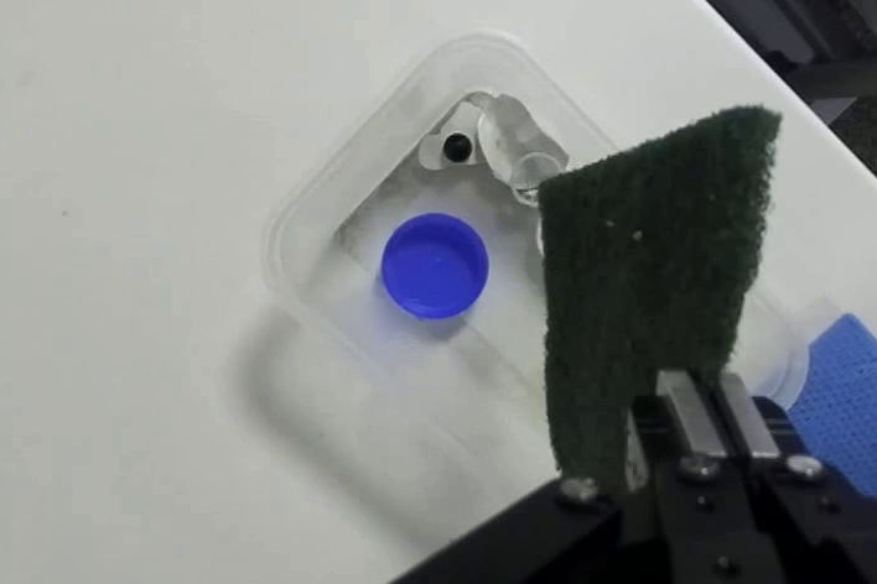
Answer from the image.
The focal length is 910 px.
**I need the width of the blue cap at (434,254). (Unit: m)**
About 0.038 meters, judging by the image.

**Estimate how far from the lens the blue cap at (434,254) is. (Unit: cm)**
Roughly 33.4 centimeters.

